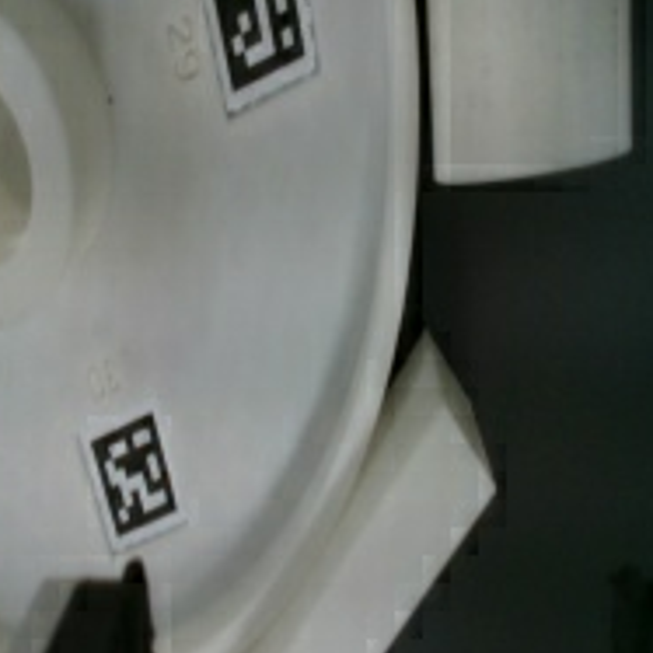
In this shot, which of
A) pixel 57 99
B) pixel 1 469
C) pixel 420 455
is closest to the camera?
pixel 57 99

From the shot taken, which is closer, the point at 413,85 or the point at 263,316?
the point at 413,85

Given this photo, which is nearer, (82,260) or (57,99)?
(57,99)

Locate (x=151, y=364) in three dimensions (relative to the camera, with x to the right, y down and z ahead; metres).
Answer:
(-0.051, 0.006, 0.164)

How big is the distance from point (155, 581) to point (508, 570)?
11.5 centimetres

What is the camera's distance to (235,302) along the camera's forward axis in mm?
160

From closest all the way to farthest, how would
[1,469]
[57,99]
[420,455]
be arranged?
[57,99], [420,455], [1,469]

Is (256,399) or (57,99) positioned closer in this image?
(57,99)

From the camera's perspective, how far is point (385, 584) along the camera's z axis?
0.155 metres

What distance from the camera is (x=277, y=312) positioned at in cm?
16.0

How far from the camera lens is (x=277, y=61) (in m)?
0.145

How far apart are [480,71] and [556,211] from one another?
0.055 meters

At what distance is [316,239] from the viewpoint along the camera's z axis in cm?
15.5

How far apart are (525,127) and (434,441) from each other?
0.176 feet

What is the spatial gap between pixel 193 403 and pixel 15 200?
0.181 feet

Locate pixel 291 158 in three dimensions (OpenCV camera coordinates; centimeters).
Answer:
(-0.9, -2.6, 15.0)

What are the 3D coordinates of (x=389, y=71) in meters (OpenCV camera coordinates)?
(0.016, -0.037, 0.141)

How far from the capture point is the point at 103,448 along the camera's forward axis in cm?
17.0

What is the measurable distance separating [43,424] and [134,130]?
6.0cm

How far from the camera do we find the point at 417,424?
151 mm

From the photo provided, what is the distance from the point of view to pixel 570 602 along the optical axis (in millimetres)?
187

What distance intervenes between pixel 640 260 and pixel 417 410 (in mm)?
73

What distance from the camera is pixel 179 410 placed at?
16.7 cm
